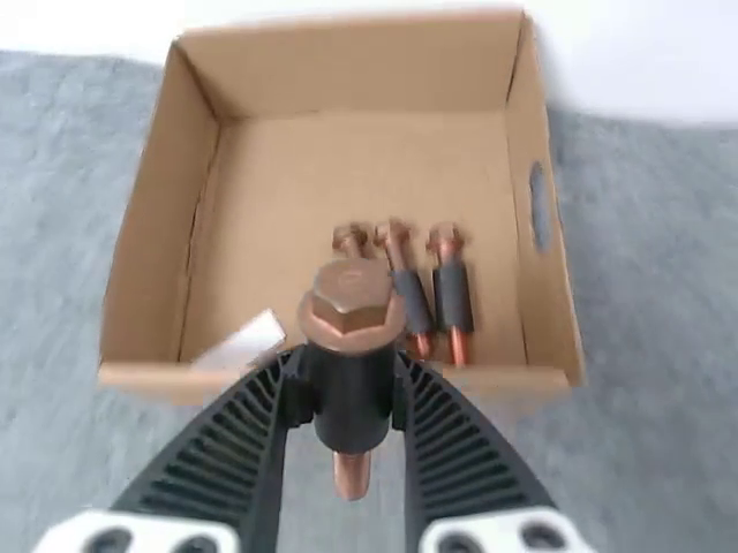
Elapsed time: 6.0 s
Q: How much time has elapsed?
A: The elapsed time is 6.0 s.
Q: So which is further, the surface at (70, 80) or the black cylindrical sleeve @ (348, 404)?
A: The surface at (70, 80)
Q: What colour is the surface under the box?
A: The surface under the box is grey.
Q: What is the depth value of the surface at (228, 336)? Report lengths in centimeters.
A: 28.4 centimetres
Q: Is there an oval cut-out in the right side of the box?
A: Yes, there is.
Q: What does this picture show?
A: A gripper holds a copper-coloured bolt with a black sleeve above an open cardboard box that has more bolts and a small white object inside.
